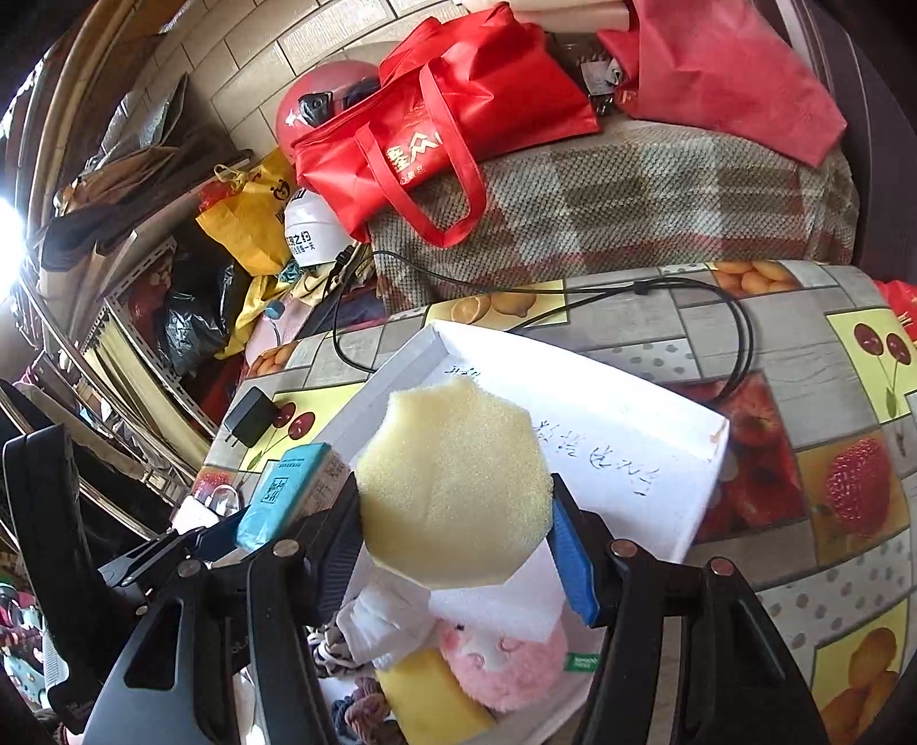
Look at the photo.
### Select farther or closer: relative to the camera, which way must the pale yellow foam sponge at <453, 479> move to reach the red bag at <473, 86>?
1. closer
2. farther
2. farther

### In this photo, which way must the pale yellow foam sponge travel vertically to reach the red bag at <473, 86>: up or down?
1. up
2. down
1. up

### Is the pale yellow foam sponge narrow enough for the fingers, given they open to 0.04m?
1. No
2. Yes
1. No

